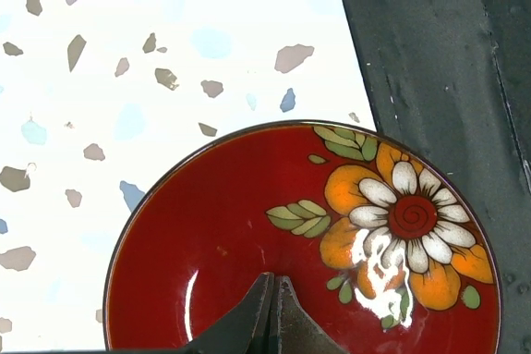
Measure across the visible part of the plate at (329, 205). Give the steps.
Actual span ≈ 14.3 cm
Edge pixels: (124, 228), (491, 252)
Apparent span = √((491 − 124)² + (252 − 228)²) = 368 px
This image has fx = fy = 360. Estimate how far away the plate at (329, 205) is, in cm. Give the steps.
Distance from the camera = focal length × actual span ÷ apparent span = 360 × 14.3 ÷ 368 = 14.0 cm
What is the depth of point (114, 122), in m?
0.176
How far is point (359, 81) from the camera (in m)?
0.175
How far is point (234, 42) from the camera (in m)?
0.175
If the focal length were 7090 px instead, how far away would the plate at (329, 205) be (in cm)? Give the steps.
Distance from the camera = focal length × actual span ÷ apparent span = 7090 × 14.3 ÷ 368 = 275.5 cm
